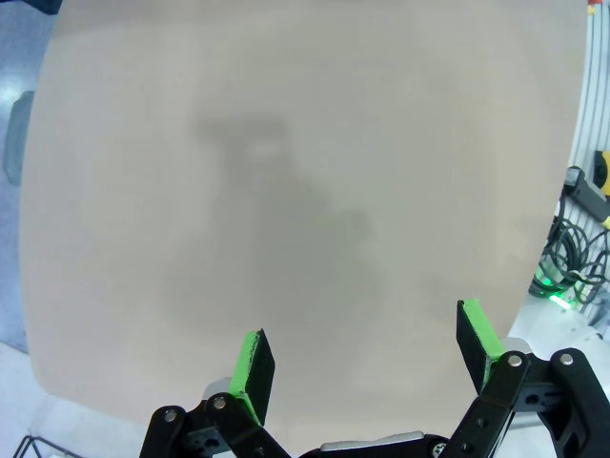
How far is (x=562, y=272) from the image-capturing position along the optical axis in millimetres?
468

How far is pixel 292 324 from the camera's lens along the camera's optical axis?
1.141 feet

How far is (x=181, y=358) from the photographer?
1.130 feet

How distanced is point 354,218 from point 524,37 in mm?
291

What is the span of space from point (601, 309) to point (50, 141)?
3.293ft

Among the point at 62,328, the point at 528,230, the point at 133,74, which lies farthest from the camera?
the point at 528,230

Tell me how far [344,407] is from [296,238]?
0.743 ft

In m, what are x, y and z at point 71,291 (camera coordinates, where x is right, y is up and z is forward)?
(-0.253, -0.060, 0.309)

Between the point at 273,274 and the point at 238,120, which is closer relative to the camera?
the point at 238,120

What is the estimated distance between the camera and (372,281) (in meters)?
0.34

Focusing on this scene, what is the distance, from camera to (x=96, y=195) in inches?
11.34

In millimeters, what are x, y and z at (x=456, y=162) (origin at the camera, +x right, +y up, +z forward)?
(150, 73, 321)

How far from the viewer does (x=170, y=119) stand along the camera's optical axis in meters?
0.28

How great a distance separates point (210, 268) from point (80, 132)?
0.608ft

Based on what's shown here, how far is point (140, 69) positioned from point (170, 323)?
25.1 centimetres

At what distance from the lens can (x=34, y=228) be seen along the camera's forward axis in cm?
28.7

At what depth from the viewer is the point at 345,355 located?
36.7cm

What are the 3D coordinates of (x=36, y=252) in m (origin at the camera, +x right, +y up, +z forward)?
(-0.291, -0.018, 0.293)

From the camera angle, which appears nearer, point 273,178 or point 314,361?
point 273,178

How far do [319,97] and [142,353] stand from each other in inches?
12.59

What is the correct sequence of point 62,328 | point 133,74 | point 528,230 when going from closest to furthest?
point 133,74, point 62,328, point 528,230

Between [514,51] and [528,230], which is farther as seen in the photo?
[528,230]

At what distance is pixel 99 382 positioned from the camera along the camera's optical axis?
342mm
